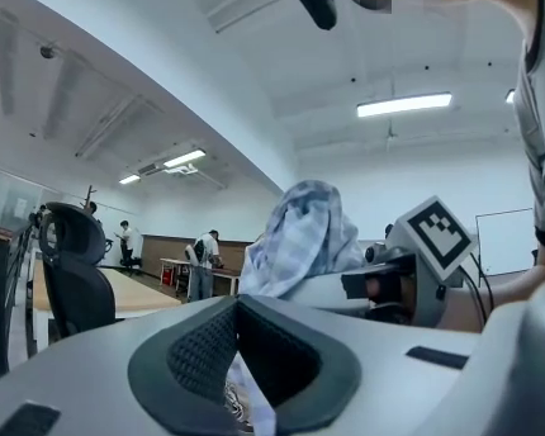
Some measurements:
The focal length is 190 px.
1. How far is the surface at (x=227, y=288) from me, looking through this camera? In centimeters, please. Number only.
363.7
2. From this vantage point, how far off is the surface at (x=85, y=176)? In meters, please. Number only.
3.601
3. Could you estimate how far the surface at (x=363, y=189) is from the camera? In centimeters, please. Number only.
327.9
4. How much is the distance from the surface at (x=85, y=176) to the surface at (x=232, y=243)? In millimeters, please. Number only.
4514
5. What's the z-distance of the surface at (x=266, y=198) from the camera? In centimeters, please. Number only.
398.9
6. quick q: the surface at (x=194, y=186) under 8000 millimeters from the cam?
yes
